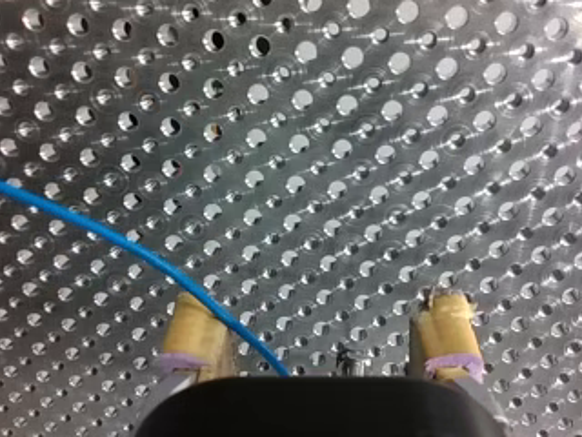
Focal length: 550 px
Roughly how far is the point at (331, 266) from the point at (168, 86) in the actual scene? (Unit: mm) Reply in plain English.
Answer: A straight line from the point at (331, 266) to the point at (168, 86) would be 116 mm long.
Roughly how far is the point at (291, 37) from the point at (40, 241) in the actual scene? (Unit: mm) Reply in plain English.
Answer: A straight line from the point at (291, 37) to the point at (40, 241) would be 169 mm long.
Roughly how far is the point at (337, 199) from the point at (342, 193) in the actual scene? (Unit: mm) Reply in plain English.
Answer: A straight line from the point at (337, 199) to the point at (342, 193) would be 4 mm long.
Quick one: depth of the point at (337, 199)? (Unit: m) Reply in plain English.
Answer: Relative to the camera, the point at (337, 199) sits at a depth of 0.26 m.
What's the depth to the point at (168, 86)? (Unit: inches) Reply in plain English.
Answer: The distance between the lens and the point at (168, 86) is 10 in.
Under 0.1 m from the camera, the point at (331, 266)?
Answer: no
